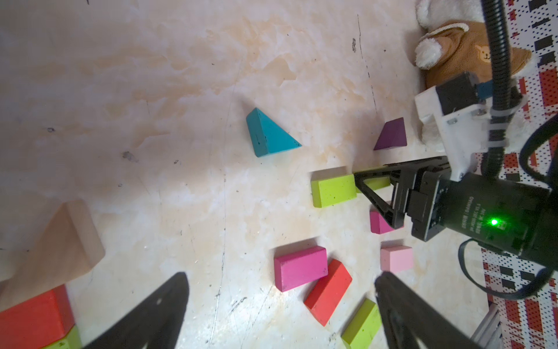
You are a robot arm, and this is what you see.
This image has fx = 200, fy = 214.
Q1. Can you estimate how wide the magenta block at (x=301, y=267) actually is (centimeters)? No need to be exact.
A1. approx. 3 centimeters

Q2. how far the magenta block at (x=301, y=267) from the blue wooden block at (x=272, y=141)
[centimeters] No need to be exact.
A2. approx. 13 centimeters

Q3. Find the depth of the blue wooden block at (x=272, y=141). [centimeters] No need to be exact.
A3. approx. 18 centimeters

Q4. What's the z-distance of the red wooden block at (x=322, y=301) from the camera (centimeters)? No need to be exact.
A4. approx. 22 centimeters

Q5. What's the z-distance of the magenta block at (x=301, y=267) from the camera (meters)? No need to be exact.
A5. approx. 0.21 meters

